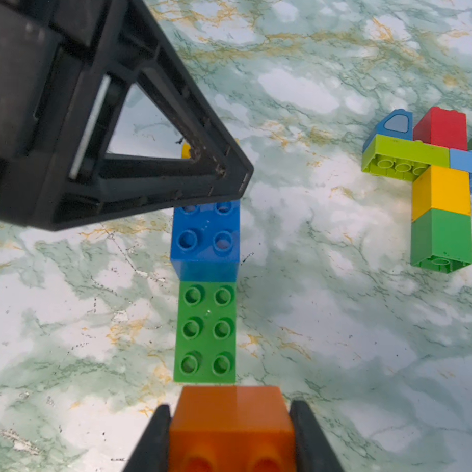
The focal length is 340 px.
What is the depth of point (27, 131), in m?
0.074
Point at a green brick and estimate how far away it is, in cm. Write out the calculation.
Pixel: (206, 300)
Endpoints: (176, 332), (235, 333)
Apparent size = √((235 − 176)² + (333 − 332)²) = 59 px
Real size ≈ 3.0 cm
Distance = focal length × real size ÷ apparent size = 340 × 3.0 ÷ 59 = 17.3 cm
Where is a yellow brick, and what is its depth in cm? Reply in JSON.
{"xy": [441, 189], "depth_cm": 28.2}
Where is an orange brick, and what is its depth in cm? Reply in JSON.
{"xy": [230, 450], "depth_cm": 8.2}
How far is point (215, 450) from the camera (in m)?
0.082
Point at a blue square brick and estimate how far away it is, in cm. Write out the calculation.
Pixel: (206, 226)
Endpoints: (172, 241), (239, 241)
Apparent size = 239 − 172 = 67 px
Real size ≈ 3.1 cm
Distance = focal length × real size ÷ apparent size = 340 × 3.1 ÷ 67 = 15.7 cm
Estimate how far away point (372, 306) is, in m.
0.279
